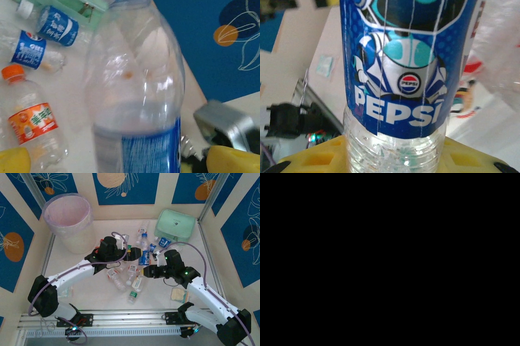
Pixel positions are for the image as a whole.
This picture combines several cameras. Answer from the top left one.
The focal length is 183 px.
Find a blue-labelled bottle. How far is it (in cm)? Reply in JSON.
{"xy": [22, 47], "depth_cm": 28.2}
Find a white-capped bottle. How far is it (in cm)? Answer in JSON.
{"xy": [55, 23], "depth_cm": 35.0}
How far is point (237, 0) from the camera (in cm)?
49.4
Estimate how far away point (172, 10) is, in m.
0.59
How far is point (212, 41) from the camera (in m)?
0.55
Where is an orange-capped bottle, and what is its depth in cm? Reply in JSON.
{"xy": [36, 121], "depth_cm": 25.0}
